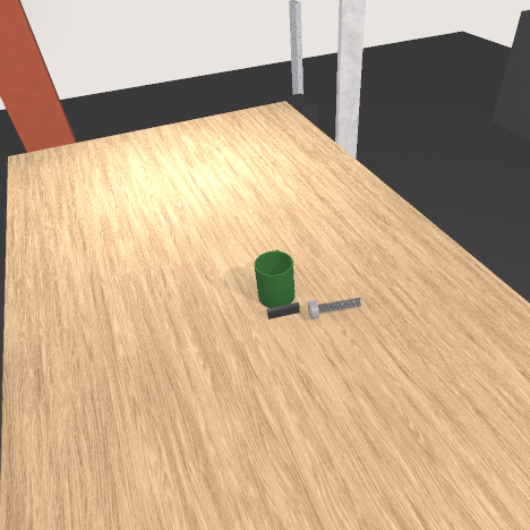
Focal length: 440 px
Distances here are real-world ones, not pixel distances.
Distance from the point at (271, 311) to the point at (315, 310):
9.2 cm
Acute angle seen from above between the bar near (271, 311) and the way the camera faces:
82 degrees
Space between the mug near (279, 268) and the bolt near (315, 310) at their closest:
4.3 cm
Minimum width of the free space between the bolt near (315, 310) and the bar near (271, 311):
1.7 cm
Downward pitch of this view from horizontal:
40 degrees
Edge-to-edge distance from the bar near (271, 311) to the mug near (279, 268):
1.4 cm
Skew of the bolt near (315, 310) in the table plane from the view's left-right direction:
8 degrees
